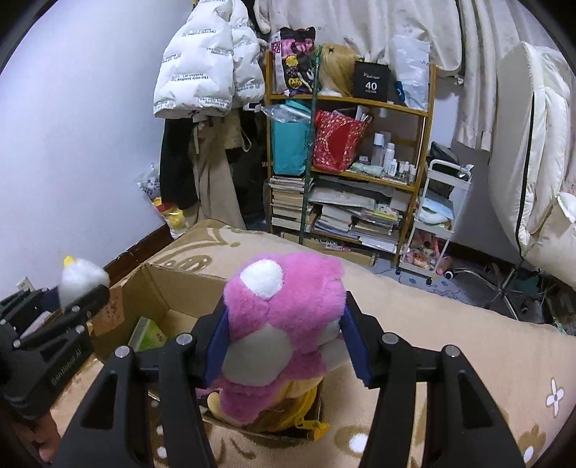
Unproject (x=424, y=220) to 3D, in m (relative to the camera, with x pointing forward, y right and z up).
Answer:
(0.811, 0.582, 0.080)

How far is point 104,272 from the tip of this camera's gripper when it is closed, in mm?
166

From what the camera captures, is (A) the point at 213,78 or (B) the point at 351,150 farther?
(B) the point at 351,150

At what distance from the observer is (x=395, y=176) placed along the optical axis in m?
0.877

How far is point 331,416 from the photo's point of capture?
0.671 feet

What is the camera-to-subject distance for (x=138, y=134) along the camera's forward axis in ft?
2.813

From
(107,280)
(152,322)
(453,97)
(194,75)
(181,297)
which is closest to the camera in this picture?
(107,280)

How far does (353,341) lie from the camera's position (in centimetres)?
8.5

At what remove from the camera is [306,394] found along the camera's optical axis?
138mm

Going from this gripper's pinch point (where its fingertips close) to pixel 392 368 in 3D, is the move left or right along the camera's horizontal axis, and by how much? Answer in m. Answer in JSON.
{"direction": "right", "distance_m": 0.033}

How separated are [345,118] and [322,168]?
0.797 feet

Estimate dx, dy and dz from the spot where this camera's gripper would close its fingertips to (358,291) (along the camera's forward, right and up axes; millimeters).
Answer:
(255, 129, -59)

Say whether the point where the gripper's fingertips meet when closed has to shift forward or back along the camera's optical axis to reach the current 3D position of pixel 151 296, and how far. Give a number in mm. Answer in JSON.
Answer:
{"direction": "forward", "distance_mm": 141}

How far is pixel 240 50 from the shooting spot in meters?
0.615

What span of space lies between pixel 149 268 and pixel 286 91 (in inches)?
34.72

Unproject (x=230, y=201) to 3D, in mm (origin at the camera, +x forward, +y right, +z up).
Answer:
(1073, -282, 189)

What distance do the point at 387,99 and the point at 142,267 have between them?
95.5cm

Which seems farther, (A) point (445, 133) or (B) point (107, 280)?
(A) point (445, 133)

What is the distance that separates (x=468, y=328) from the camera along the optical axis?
0.290 m

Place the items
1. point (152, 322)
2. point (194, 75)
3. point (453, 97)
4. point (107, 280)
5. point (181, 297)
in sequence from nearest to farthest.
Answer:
point (107, 280) < point (152, 322) < point (181, 297) < point (194, 75) < point (453, 97)

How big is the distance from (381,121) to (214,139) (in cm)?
82.3

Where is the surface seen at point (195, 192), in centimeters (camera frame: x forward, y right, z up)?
(101.6, -45.2, 22.8)

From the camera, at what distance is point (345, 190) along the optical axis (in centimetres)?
100.5

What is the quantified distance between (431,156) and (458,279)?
692mm

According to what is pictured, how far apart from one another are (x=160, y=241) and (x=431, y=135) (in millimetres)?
1638

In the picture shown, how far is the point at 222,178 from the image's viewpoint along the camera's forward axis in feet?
3.333

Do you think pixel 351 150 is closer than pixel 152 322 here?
No
